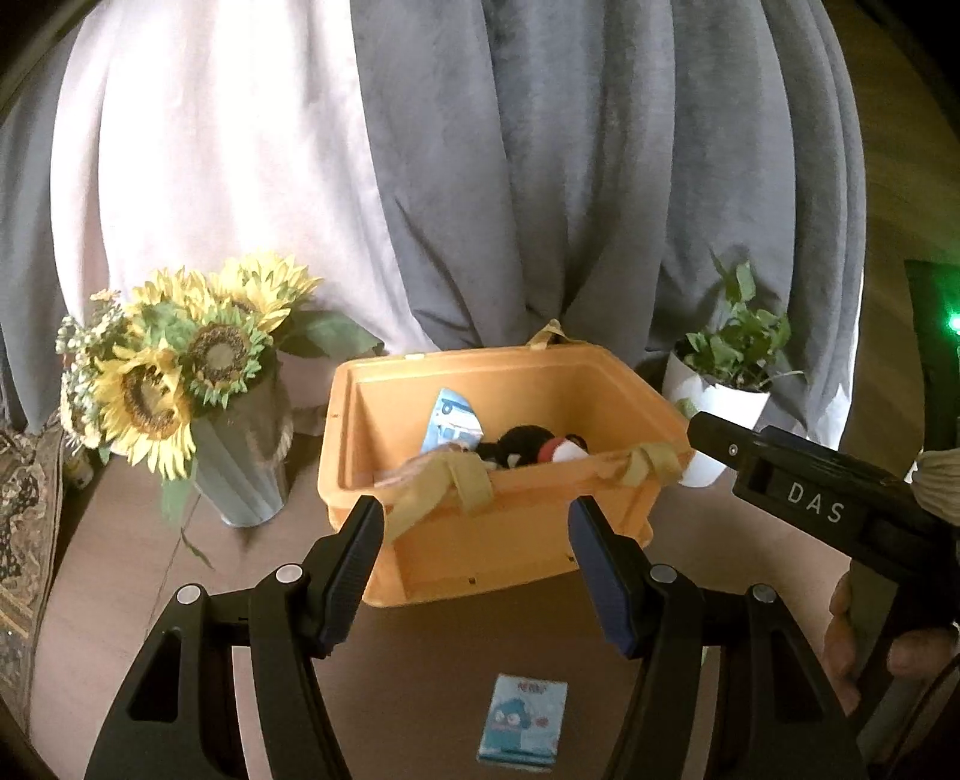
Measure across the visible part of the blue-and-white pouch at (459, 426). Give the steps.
Actual span ≈ 5.6 cm
Endpoints: (429, 418), (483, 433)
Apparent span = sqrt((483 - 429)^2 + (433 - 418)^2) = 56 px
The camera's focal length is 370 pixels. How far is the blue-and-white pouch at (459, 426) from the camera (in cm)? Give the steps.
Distance from the camera = focal length * actual span / apparent span = 370 * 5.6 / 56 = 37.0 cm
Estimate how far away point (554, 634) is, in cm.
26.2
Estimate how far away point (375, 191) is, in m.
0.379
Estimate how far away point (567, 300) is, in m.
0.444
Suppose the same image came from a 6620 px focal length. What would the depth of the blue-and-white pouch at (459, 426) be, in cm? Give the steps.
Distance from the camera = focal length * actual span / apparent span = 6620 * 5.6 / 56 = 662.0 cm
